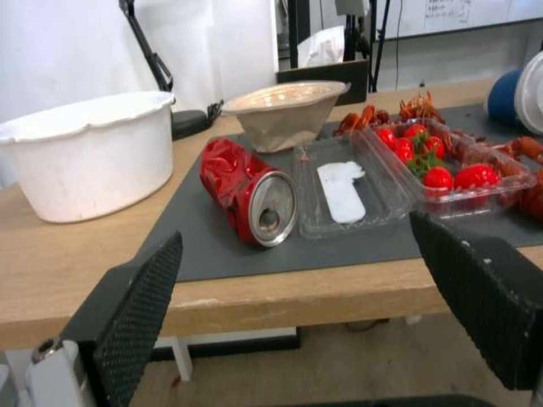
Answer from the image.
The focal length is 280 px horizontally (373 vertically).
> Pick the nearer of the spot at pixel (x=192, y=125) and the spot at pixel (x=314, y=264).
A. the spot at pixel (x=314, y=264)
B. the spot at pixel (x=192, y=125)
A. the spot at pixel (x=314, y=264)
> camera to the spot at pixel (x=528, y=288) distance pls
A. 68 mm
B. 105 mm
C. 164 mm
A. 68 mm
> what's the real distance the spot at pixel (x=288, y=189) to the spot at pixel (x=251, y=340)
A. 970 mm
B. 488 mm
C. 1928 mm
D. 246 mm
A. 970 mm
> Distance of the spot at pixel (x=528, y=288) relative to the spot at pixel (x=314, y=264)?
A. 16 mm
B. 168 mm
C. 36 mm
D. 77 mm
B. 168 mm
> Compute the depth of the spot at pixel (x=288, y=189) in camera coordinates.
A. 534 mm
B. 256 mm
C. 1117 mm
B. 256 mm
